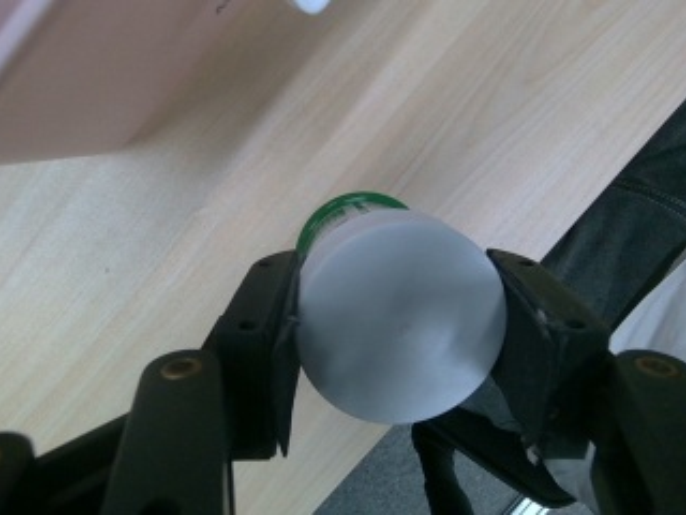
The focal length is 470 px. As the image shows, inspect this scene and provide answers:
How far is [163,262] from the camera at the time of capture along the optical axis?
21.0cm

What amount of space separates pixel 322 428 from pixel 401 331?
17.5 cm

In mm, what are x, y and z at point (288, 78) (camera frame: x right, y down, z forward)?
(-24, -77, 200)

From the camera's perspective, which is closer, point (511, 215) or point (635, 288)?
point (511, 215)

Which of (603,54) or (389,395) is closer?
(389,395)

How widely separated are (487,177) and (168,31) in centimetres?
15.5

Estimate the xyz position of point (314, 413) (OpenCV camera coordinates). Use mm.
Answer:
(-15, 81, 242)

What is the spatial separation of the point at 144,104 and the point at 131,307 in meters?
0.093

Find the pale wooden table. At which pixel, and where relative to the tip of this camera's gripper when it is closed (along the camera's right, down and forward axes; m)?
[108, 267], offset (-0.115, -0.003, 0.093)

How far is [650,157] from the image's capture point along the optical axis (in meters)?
0.327

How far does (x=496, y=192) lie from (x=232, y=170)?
0.415 ft

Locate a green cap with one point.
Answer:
[337, 213]

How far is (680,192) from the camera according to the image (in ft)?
1.043

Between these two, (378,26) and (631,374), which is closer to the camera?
(631,374)

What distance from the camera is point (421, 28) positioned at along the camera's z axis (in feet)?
0.673

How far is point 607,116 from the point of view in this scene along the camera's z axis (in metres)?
0.229

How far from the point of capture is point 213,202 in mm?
207

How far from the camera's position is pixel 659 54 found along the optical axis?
0.740ft

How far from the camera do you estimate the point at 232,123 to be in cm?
20.1
